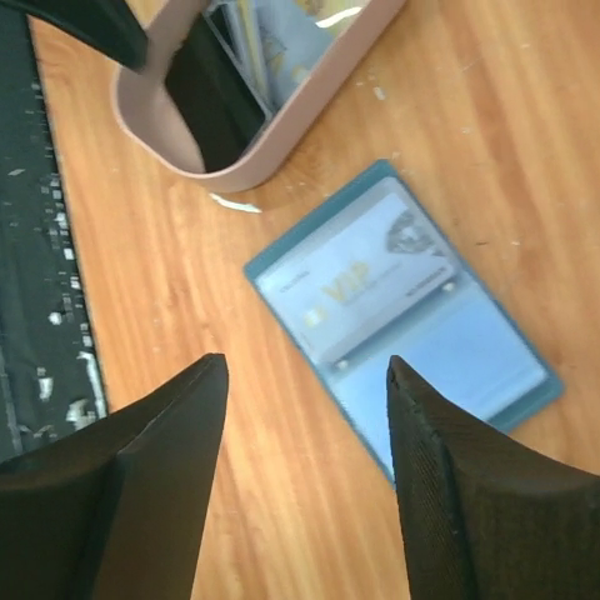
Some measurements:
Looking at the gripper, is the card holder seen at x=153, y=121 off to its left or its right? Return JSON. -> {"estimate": "left"}
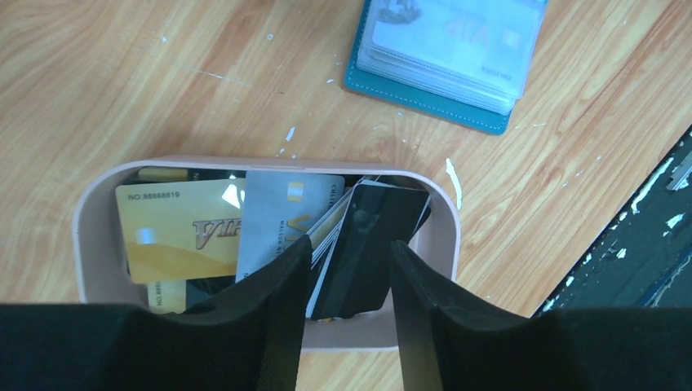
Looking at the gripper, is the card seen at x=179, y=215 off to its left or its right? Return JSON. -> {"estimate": "left"}
